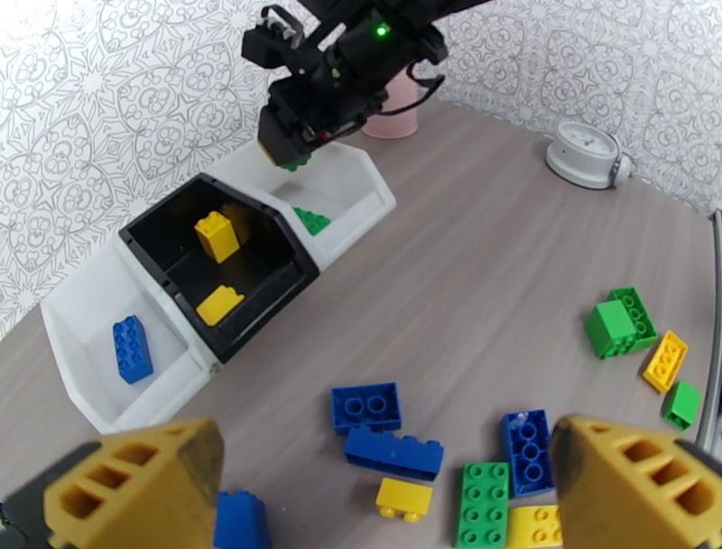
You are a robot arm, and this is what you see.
Distance to the camera of the loose legos @ (392,452), compared with the black bin @ (302,257): closer.
best vertical move in the frame to get away from the loose legos @ (392,452): up
In the image, the sideways direction away from the black bin @ (302,257) for the gripper is right.
The loose legos @ (392,452) is the target; the vertical direction the black bin @ (302,257) needs to travel in the image is down.
